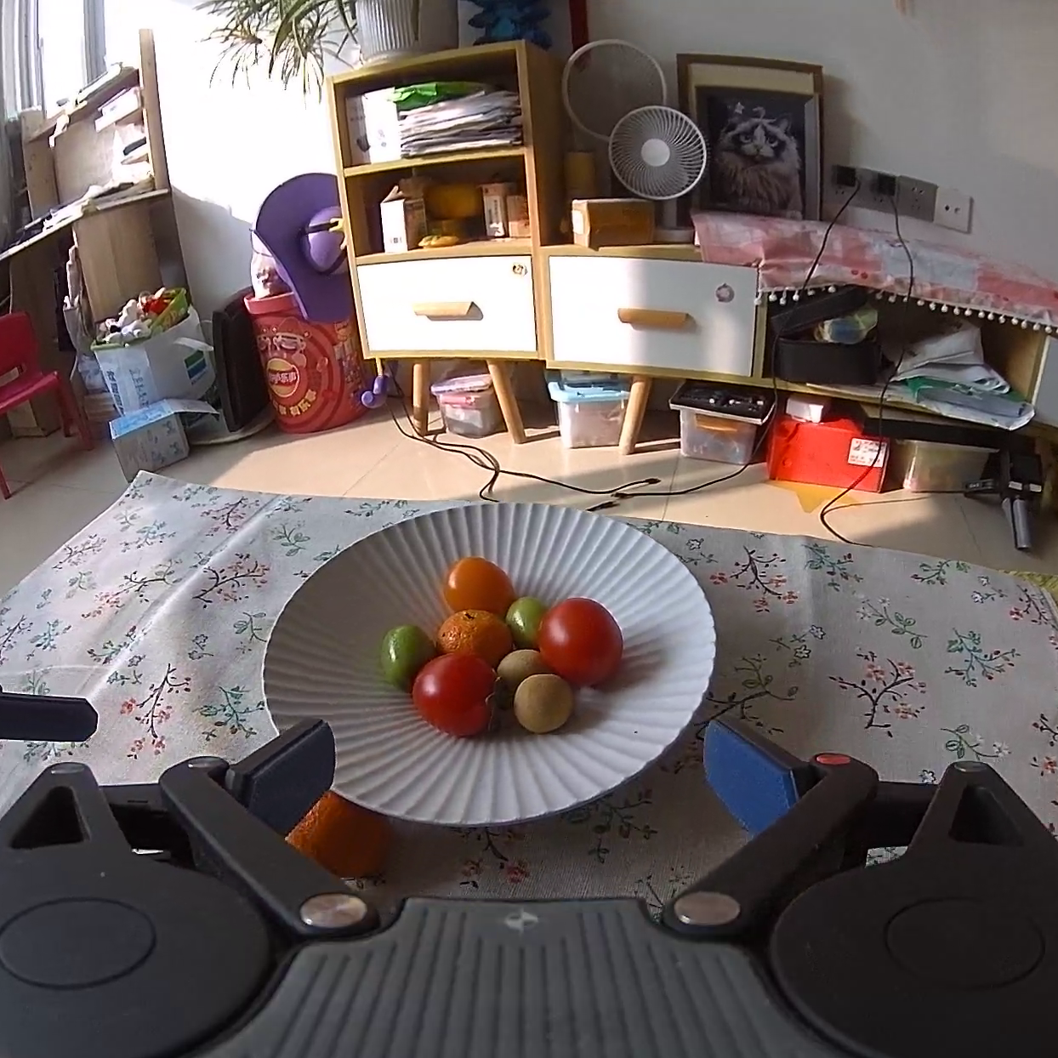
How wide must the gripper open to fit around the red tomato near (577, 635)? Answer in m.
0.035 m

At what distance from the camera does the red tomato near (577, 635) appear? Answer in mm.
269 mm

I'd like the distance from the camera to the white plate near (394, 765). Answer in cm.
24.5 cm

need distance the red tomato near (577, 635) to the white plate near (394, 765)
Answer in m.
0.094 m

